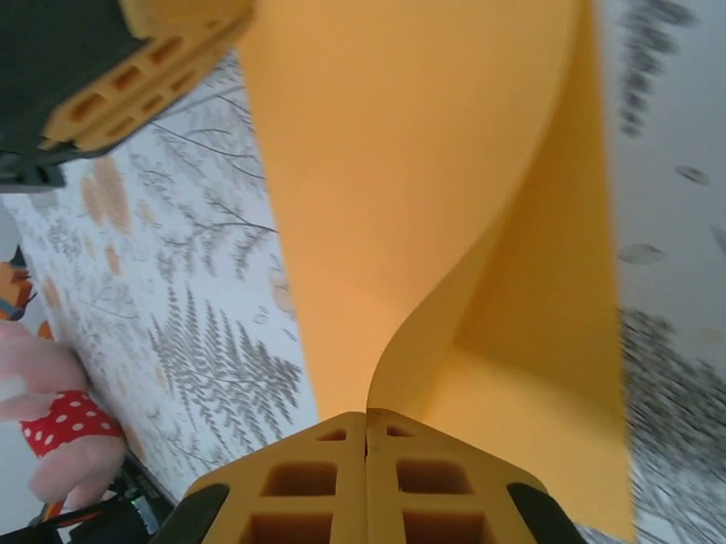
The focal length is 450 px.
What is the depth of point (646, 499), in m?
0.089
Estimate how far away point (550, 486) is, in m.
0.103
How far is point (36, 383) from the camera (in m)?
0.417
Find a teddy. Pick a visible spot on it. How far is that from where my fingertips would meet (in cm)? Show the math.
Where the fingertips would meet: pixel (366, 434), depth ~ 9.4 cm
Teddy: pixel (76, 441), depth ~ 39.1 cm
Forward = object depth - fingertip depth = 39.1 - 9.4 = 29.7 cm
Right of the fingertips ~ -25.4 cm
Down from the fingertips ~ 11.6 cm
Total distance = sqrt(forward**2 + right**2 + down**2) = sqrt(29.7**2 + (-25.4)**2 + 11.6**2) = 40.8 cm
